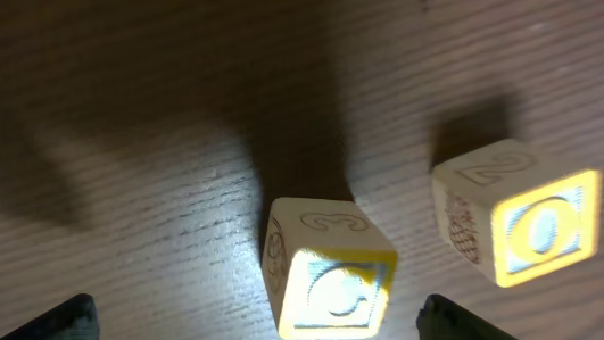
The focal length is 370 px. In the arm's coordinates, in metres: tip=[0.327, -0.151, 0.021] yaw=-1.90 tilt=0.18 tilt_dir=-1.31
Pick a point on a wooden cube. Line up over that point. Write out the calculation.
Wooden cube: at (516, 196)
Spot straight below the gripper: (238, 253)
Error right in the image ~ 0.070 m
Error up in the image ~ 0.029 m
Image right, in the arm's axes = (cos(yaw), sin(yaw)) = (cos(-1.90), sin(-1.90)) = (-0.323, -0.946)
Image up, in the arm's axes = (-sin(yaw), cos(yaw)) = (0.946, -0.323)
Move = error right * image right + error up * image up = 0.070 * (-0.323, -0.946) + 0.029 * (0.946, -0.323) = (0.005, -0.076) m
Goal = tip + move = (0.327, -0.151) + (0.005, -0.076) = (0.332, -0.227) m
Length of the move = sqrt(0.005**2 + (-0.076)**2) = 0.076 m
Lined up already (within 0.02 m)? 0.076 >= 0.02, so no
